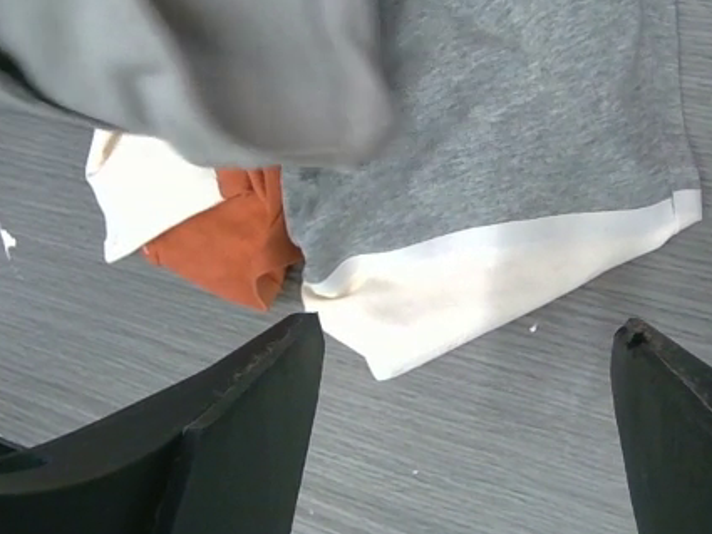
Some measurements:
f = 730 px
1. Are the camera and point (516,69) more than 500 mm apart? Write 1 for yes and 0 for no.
0
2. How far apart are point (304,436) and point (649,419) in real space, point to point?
64 mm.
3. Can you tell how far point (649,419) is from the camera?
113 mm.
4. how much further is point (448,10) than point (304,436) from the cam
129 mm.
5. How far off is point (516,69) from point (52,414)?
279 mm.
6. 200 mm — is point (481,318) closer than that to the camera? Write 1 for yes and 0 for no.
0
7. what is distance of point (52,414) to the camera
384 mm.
